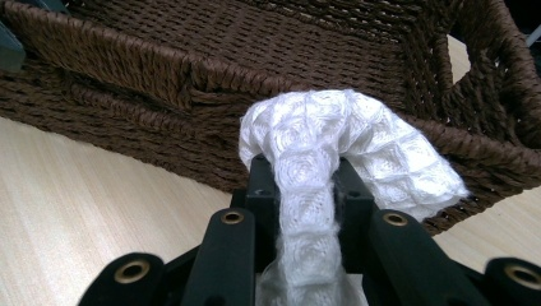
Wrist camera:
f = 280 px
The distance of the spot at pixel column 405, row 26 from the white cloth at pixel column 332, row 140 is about 30.5 cm.
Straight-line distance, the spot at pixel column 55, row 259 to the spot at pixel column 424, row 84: 30.6 cm.
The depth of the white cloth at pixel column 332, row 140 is 8.3 cm.
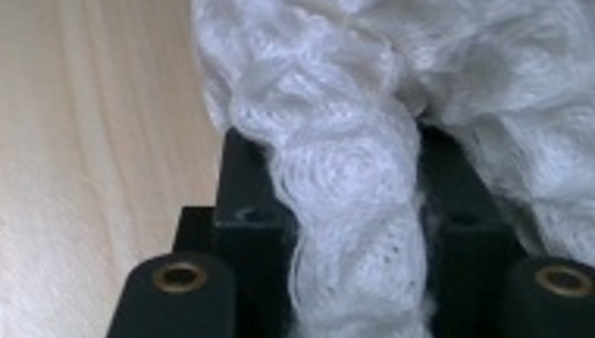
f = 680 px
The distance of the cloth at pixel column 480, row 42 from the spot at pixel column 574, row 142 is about 1.7 cm.
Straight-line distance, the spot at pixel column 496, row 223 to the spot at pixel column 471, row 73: 2.0 cm.
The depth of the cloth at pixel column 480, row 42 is 8.2 cm.
